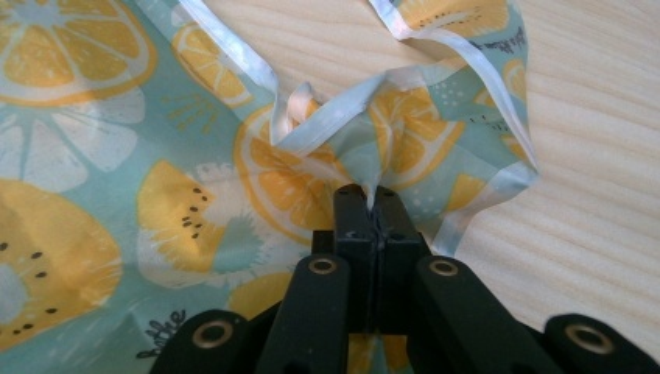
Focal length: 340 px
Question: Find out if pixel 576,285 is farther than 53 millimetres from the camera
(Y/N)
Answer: Y.

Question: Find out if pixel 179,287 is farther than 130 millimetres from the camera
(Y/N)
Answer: N.

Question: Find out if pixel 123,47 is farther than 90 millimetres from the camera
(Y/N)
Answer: Y.

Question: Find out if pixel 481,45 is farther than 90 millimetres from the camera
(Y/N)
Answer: Y.

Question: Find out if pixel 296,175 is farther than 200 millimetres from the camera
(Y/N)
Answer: N.

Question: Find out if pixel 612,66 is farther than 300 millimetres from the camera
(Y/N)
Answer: N.

